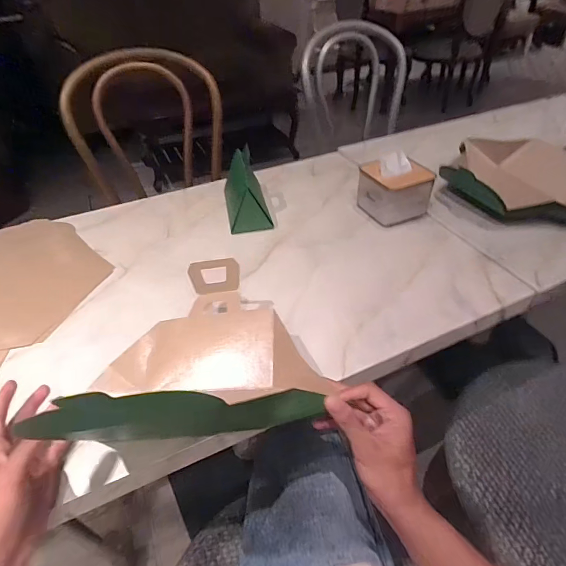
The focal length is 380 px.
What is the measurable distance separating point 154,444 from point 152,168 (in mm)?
2122

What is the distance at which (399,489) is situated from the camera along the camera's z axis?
1.175 feet

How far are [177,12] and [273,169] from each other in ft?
6.714

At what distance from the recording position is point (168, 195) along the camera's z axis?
2.755 feet

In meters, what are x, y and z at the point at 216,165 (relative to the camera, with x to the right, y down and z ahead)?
(-0.203, -0.362, 1.167)

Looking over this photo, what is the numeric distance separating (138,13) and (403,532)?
2878mm

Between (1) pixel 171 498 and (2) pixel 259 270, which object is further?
(1) pixel 171 498

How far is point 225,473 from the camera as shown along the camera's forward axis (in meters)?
1.043

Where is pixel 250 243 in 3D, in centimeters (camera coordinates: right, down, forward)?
(-6.1, -7.4, 71.1)

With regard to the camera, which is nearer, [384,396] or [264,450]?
[384,396]

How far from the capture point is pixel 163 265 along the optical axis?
2.173 ft

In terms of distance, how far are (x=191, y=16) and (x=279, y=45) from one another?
0.565 metres

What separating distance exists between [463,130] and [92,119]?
0.983 meters

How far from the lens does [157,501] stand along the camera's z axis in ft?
3.374

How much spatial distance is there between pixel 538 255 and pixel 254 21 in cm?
235.3

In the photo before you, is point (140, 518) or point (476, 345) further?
point (476, 345)

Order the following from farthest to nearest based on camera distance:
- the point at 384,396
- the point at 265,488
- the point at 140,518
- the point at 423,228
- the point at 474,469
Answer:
the point at 140,518 → the point at 423,228 → the point at 474,469 → the point at 265,488 → the point at 384,396

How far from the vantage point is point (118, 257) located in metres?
0.688

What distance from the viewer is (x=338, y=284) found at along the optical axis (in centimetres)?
61.8

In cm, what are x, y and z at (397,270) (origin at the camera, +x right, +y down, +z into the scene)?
(19.0, -2.0, 63.2)

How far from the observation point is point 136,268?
663mm

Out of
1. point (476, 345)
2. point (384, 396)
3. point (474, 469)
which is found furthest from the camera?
point (476, 345)

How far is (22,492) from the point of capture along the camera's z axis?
332mm
